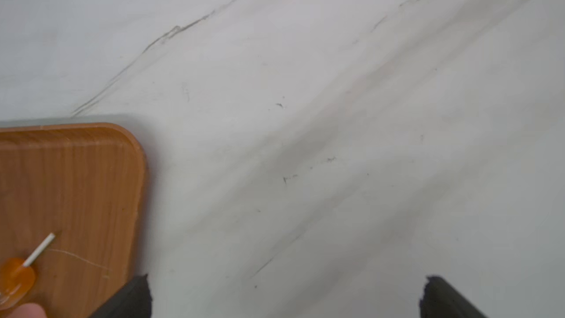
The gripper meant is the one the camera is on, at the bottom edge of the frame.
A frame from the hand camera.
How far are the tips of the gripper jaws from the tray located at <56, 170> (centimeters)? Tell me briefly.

My estimate: 17.7 centimeters.

